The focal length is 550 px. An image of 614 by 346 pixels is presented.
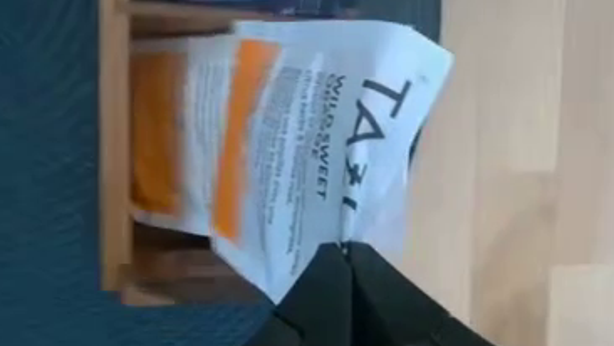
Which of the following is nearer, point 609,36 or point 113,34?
point 113,34

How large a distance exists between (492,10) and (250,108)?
0.149 metres

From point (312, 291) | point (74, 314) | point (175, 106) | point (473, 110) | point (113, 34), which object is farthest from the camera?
point (473, 110)

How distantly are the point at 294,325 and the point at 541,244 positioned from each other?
0.235m

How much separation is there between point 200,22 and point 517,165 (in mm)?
170

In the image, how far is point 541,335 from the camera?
10.92 inches

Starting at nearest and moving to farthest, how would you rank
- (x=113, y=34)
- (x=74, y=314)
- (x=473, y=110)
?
(x=113, y=34) → (x=74, y=314) → (x=473, y=110)

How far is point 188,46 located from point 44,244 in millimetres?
91

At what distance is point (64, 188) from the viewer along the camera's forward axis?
0.648 ft

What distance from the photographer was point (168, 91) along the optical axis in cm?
18.0

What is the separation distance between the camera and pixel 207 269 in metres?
0.166

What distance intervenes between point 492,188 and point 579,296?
0.081 meters

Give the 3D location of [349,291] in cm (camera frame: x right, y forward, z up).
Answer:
(0.7, 8.4, -1.8)

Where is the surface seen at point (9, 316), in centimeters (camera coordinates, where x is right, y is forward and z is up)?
(-10.9, 19.3, -5.2)

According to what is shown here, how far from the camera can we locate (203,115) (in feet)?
0.569

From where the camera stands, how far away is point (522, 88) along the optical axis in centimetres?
26.4

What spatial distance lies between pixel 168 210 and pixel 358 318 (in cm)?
11.4

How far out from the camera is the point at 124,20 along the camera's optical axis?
0.159 m

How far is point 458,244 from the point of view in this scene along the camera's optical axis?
25.8cm

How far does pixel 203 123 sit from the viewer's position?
0.173 m

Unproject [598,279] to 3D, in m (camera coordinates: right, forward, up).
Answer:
(0.153, 0.287, -0.056)

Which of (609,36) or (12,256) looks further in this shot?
(609,36)

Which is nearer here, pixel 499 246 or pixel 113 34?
pixel 113 34
